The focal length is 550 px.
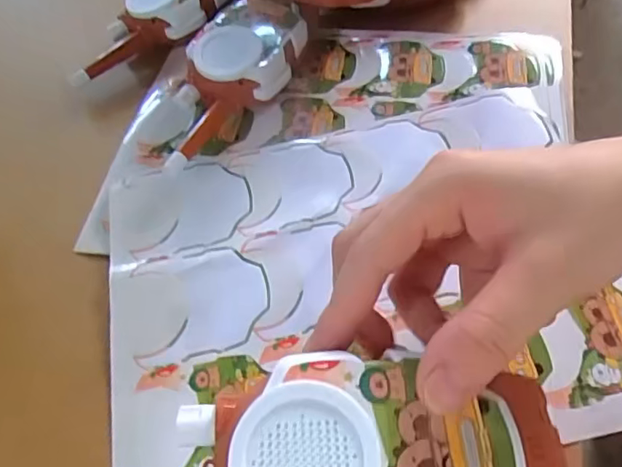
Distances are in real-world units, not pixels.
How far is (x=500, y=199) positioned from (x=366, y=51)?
0.235 meters

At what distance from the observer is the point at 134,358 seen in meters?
0.272

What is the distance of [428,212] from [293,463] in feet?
0.296

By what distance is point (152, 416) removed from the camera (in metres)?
0.256

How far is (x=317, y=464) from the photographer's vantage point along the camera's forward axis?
0.548 ft

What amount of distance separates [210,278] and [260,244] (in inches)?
1.28

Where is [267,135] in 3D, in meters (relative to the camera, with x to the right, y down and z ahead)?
(-0.028, -0.062, 0.344)

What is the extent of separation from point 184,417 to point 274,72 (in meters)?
0.228

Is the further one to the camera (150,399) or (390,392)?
(150,399)

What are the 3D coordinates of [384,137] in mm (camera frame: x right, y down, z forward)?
(45, -59, 331)

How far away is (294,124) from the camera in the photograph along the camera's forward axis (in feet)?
1.142

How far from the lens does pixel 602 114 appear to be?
35.69 inches

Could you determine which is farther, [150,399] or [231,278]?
[231,278]

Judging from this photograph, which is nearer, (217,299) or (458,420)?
(458,420)

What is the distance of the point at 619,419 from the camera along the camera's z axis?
0.247 metres

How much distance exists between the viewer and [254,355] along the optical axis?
27.0cm

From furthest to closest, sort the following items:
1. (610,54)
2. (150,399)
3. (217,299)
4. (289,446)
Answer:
(610,54) → (217,299) → (150,399) → (289,446)

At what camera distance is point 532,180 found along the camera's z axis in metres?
0.180

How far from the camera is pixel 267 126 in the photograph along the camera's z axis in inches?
13.69

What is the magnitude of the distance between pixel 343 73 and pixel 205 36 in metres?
0.095

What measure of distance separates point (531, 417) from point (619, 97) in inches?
35.81

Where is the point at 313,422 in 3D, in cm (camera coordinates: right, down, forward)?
(0.1, 5.8, 17.2)

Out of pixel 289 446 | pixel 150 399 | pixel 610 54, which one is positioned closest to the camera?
pixel 289 446
